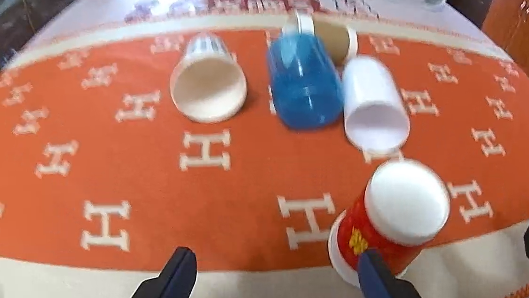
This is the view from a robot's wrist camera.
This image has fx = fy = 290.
In the robot's view, is the blue plastic cup @ (x=305, y=84) narrower than 30 mm? True or false? false
The white cup @ (x=209, y=84) is fixed in place; which horizontal direction should the blue plastic cup @ (x=305, y=84) be shifted to reach it? left
